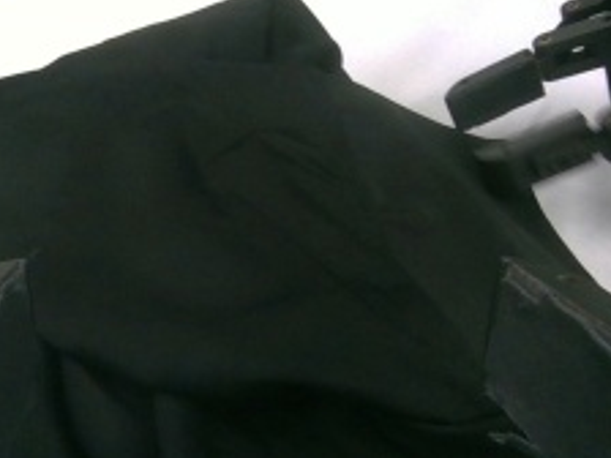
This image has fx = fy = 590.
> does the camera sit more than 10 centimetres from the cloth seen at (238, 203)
yep
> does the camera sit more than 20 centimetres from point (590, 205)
yep
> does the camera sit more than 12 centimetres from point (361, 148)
yep
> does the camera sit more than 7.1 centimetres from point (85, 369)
yep
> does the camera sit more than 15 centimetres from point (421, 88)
yep
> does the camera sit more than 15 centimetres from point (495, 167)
yep
